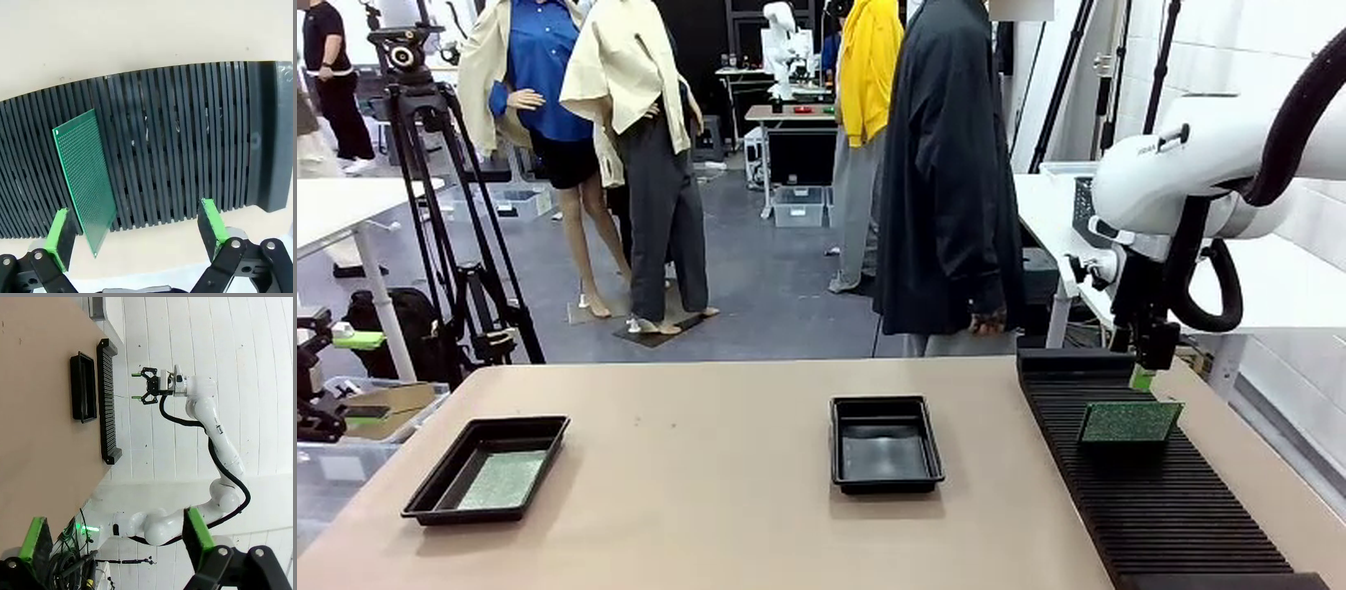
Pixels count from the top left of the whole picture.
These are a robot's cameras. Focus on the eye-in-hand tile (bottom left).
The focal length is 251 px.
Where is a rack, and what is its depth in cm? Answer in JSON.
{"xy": [108, 402], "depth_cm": 96.7}
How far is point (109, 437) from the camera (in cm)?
97.1
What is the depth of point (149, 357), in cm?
201.9
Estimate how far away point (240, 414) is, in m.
1.94
